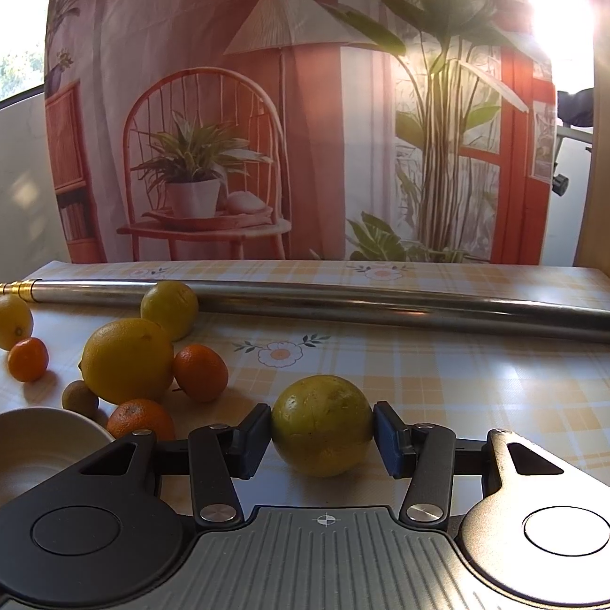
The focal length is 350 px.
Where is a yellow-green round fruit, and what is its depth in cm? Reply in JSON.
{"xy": [321, 424], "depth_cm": 12.4}
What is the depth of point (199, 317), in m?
0.294
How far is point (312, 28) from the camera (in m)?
0.455
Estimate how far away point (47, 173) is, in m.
0.857
